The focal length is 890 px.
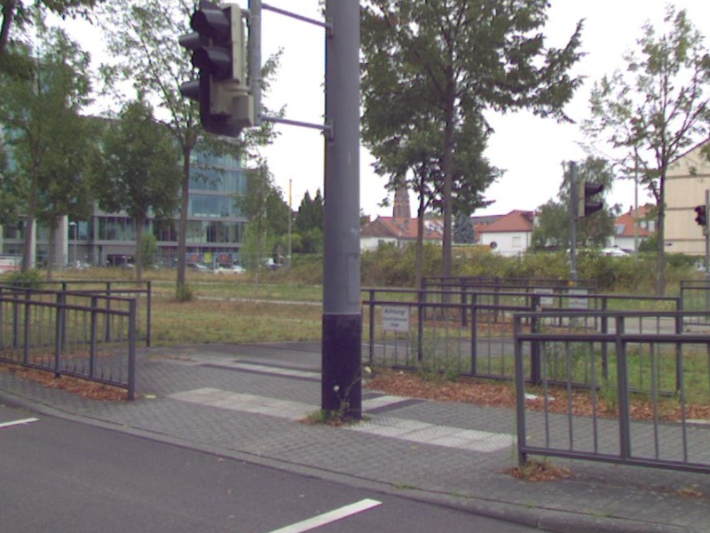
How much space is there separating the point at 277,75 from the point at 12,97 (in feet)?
34.4

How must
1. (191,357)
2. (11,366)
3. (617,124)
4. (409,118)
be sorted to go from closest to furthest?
(11,366)
(191,357)
(409,118)
(617,124)

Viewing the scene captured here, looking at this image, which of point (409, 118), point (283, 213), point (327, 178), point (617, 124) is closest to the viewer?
point (327, 178)

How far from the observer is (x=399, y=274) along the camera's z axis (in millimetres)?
48922

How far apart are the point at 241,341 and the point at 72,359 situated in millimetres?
3203

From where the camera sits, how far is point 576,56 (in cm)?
1963

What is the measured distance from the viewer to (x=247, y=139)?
2510 centimetres

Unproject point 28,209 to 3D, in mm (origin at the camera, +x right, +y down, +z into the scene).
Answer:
(-20895, -3594, 56449)

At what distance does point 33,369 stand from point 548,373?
5.62 meters

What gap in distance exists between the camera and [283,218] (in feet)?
142

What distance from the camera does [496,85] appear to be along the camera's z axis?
21.2 m

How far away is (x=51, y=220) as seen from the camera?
2188 inches

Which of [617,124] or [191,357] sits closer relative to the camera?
[191,357]

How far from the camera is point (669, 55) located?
27.2 m

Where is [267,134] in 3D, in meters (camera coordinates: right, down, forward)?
(-2.51, -3.68, 25.27)

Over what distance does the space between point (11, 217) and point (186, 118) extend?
3876 centimetres

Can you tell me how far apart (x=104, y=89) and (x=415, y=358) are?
65.7 ft

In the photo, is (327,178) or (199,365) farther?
(199,365)

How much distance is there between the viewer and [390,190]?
37.5m

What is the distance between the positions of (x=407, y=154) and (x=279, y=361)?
2325 centimetres

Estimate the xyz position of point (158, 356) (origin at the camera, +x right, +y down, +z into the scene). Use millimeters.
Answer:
(-2524, 1115, 11363)

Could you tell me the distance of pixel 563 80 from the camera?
20.5 m

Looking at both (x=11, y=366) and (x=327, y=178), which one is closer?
(x=327, y=178)
